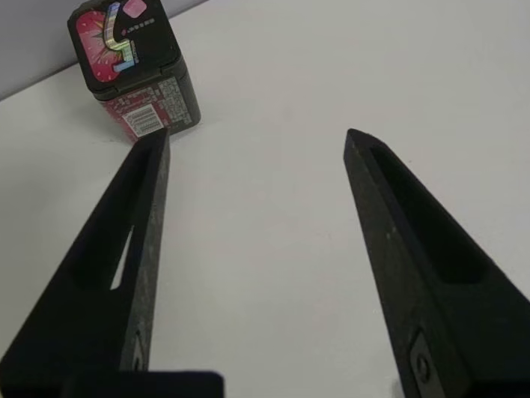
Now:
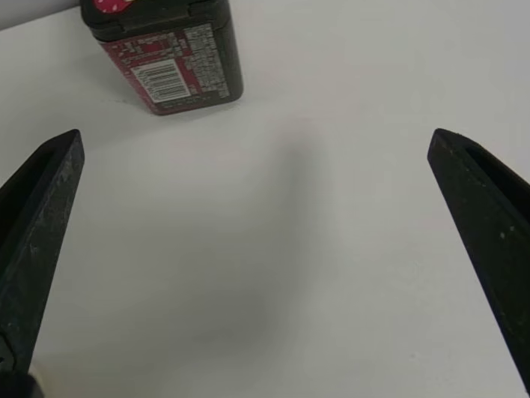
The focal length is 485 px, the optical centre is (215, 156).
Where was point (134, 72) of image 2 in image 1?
[124, 118]
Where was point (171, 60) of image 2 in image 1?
[149, 104]
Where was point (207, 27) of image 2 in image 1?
[173, 79]
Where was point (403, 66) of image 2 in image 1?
[314, 77]
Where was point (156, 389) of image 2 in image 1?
[178, 353]
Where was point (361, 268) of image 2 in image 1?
[312, 231]
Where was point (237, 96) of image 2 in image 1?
[197, 121]
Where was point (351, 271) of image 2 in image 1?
[305, 234]
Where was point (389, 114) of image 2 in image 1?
[311, 114]
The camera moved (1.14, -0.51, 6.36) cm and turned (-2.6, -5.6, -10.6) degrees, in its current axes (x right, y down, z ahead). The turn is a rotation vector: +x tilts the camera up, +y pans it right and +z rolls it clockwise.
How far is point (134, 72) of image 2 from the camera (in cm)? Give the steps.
Match in image 1: (124, 118)
Lens distortion: small
Without the rotation = (124, 118) rotated by (2.6, 5.6, 10.6) degrees = (182, 85)
Shift in x = 182 - 134 = 48 px
Pixels from centre = 182 - 215 = -33 px
Depth = (focal length * move right - pixels from centre * move ahead) / shift = (485 * 1.14 - (-33) * 6.36) / 48 = (552.9 - (-209.88)) / 48 = 762.78 / 48 = 15.9 cm
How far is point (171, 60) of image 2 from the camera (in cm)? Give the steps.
Match in image 1: (149, 104)
Lens distortion: small
Without the rotation = (149, 104) rotated by (2.6, 5.6, 10.6) degrees = (209, 75)
Shift in x = 209 - 171 = 38 px
Pixels from centre = 209 - 215 = -6 px
Depth = (focal length * move right - pixels from centre * move ahead) / shift = (485 * 1.14 - (-6) * 6.36) / 38 = (552.9 - (-38.16)) / 38 = 591.06 / 38 = 15.6 cm
